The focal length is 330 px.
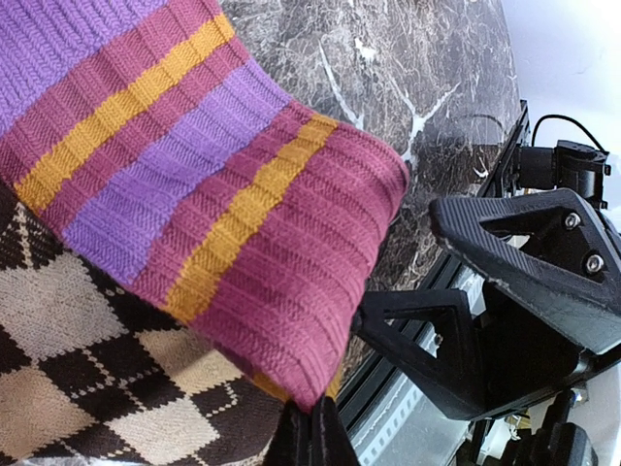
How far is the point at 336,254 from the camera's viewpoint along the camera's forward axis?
3.40 inches

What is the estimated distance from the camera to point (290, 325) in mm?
75

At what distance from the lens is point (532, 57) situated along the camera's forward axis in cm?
45.8

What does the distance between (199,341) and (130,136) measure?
73 mm

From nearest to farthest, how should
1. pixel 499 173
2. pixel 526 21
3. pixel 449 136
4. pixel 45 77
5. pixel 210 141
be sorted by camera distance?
pixel 45 77 < pixel 210 141 < pixel 449 136 < pixel 499 173 < pixel 526 21

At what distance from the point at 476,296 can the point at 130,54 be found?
1.291 ft

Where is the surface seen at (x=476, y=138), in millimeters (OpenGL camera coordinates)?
(178, 98, -300)

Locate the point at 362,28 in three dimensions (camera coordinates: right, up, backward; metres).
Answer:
(0.033, 0.114, -0.159)

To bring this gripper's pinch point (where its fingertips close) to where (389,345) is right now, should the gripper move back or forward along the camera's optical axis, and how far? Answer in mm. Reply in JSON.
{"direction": "forward", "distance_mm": 25}

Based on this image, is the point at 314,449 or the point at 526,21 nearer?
the point at 314,449

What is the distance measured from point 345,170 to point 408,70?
145 millimetres

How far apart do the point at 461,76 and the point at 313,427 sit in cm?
30.6

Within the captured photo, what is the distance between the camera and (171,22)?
8.1cm

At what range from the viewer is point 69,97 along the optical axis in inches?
2.70

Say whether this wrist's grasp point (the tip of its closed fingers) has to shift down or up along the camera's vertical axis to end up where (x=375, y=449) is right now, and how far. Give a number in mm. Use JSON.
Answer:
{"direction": "down", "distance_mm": 132}

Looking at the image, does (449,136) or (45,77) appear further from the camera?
(449,136)

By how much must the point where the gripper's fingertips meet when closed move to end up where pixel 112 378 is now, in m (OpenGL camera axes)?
(-0.066, 0.004, -0.002)

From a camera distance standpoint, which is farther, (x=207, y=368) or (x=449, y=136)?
(x=449, y=136)

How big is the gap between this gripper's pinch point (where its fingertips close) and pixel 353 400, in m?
0.132

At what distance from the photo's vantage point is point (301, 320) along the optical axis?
7.6cm

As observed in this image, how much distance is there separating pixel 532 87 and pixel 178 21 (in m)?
0.680

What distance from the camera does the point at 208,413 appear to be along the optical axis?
0.121 meters

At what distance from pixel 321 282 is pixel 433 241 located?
194 mm

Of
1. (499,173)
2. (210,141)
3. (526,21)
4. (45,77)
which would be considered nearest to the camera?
(45,77)

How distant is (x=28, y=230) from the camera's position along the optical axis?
68mm

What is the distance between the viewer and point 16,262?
0.214 ft

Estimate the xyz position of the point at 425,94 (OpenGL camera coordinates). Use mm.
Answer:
(88, 100, -214)
